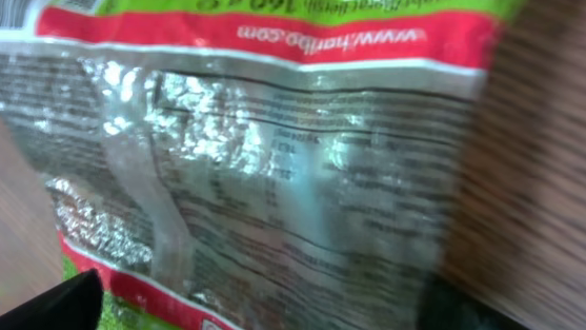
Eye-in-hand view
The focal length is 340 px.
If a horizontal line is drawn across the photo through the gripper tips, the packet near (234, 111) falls above it.
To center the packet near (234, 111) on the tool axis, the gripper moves 0.005 m left and 0.053 m up.
